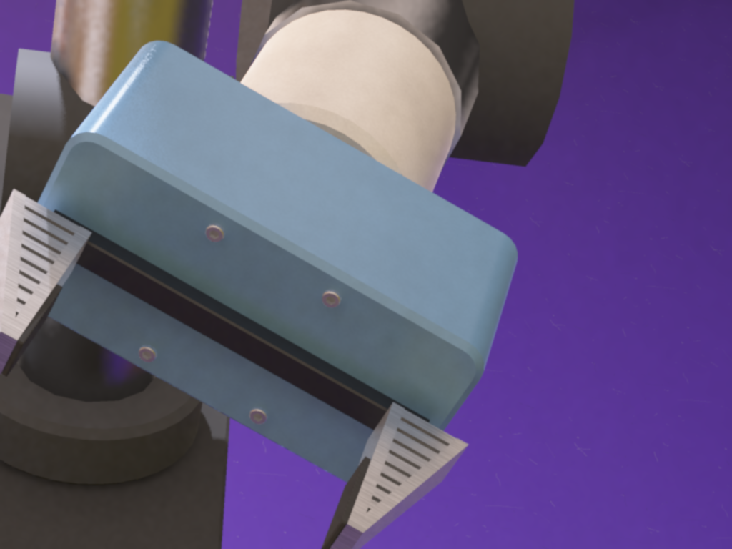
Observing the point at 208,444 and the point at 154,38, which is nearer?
the point at 154,38

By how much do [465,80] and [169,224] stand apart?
153 millimetres

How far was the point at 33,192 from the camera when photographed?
0.85 m

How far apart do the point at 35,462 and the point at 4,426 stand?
0.02 meters

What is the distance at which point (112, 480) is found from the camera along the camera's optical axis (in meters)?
0.92

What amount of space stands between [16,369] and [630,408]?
162.1cm

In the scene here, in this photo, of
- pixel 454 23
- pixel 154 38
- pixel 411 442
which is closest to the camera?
pixel 411 442

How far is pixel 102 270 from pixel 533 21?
0.20 meters

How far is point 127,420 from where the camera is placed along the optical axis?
0.92 m

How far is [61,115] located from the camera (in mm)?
846

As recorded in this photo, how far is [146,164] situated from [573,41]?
306.5 cm

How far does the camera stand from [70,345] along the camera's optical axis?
0.91 metres

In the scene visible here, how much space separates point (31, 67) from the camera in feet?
2.81

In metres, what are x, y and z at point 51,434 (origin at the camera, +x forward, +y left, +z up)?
(0.904, 0.152, -0.077)

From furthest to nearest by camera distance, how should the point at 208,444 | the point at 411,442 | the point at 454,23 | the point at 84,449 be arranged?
the point at 208,444 → the point at 84,449 → the point at 454,23 → the point at 411,442

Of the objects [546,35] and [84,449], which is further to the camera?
[84,449]

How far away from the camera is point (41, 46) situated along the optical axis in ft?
9.98

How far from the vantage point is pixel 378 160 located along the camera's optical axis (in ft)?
1.73

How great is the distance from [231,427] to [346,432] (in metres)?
1.77

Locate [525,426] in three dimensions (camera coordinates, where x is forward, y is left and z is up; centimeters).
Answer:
(238.3, -20.2, -19.3)

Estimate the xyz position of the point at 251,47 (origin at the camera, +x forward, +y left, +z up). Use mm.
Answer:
(648, 39, 78)

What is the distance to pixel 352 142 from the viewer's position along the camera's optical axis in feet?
1.72

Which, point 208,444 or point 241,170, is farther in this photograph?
point 208,444
